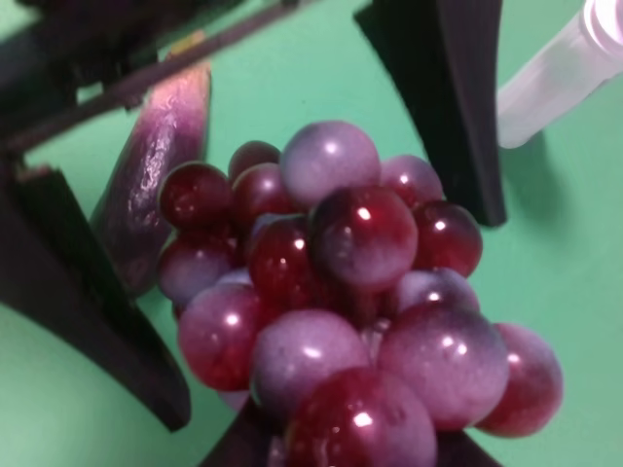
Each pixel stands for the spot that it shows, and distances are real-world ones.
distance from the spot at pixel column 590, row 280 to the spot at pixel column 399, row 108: 6.7 inches.
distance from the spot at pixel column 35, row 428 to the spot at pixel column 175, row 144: 6.4 inches.
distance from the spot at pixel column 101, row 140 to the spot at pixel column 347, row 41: 6.7 inches.
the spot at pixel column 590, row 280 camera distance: 15.6 inches.
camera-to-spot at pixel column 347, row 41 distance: 15.7 inches.
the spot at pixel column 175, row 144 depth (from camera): 12.6 inches.
